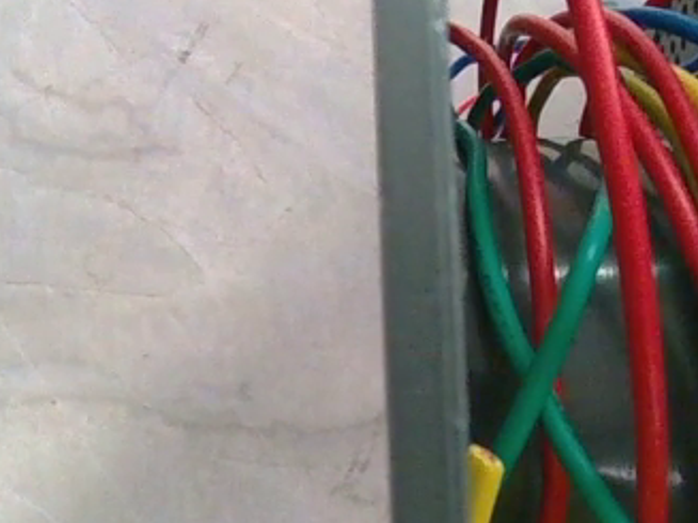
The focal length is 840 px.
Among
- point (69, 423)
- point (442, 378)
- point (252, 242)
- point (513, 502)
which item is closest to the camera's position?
point (442, 378)

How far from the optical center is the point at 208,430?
13.47 inches

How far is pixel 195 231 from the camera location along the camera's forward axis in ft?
1.224

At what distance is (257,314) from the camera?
370mm

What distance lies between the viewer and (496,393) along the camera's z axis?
3.77 inches

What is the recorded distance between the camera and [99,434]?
0.325 metres

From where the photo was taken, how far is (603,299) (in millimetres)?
96

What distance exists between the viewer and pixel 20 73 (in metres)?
0.369

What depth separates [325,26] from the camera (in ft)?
1.458

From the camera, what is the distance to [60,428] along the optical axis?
32.1 cm

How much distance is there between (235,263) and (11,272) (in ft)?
0.292

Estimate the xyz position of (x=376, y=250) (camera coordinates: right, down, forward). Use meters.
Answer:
(0.014, -0.004, 0.404)

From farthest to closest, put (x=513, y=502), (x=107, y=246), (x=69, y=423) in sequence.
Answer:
(x=107, y=246)
(x=69, y=423)
(x=513, y=502)

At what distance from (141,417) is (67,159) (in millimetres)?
112

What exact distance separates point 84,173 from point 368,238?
128mm

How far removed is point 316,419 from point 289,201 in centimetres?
10.3

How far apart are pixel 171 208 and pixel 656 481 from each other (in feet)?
1.024

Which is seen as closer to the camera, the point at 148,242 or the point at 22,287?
the point at 22,287

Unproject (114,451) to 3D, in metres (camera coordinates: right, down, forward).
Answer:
(-0.090, 0.073, 0.325)

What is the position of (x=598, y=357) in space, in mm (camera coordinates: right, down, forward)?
(29, 11, 96)

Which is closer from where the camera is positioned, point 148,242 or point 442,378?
point 442,378

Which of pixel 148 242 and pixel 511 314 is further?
pixel 148 242

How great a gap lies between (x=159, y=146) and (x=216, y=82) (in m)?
0.046
